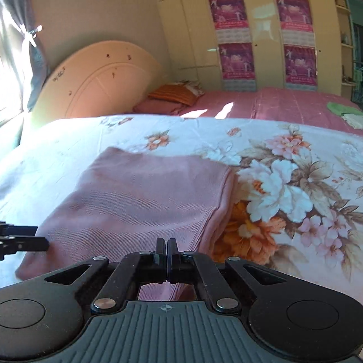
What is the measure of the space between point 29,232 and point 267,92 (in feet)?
6.017

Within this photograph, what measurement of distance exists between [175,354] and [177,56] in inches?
103.59

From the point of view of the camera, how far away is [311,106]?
3.945 ft

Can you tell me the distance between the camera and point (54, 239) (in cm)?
20.4

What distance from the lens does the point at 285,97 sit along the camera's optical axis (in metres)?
1.385

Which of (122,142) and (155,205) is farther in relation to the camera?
(122,142)

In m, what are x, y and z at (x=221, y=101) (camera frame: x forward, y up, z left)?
(1.598, 0.647, -0.331)

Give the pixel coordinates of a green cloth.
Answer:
[340,108]

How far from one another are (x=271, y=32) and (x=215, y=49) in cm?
68.0

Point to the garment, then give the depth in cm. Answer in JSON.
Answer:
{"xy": [138, 195], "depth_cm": 24.8}

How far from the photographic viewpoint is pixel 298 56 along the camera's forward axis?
5.631 feet

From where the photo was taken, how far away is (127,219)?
0.212 m

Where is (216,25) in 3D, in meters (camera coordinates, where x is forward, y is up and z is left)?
(1.810, 1.728, -0.416)

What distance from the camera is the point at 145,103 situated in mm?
1613

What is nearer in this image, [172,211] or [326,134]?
[172,211]

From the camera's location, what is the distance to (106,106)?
1.315 meters

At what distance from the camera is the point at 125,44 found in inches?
54.48

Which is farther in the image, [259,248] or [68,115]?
[68,115]

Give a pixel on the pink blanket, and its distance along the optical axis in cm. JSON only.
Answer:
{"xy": [292, 103], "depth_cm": 125.5}

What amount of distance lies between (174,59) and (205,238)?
2.542 m
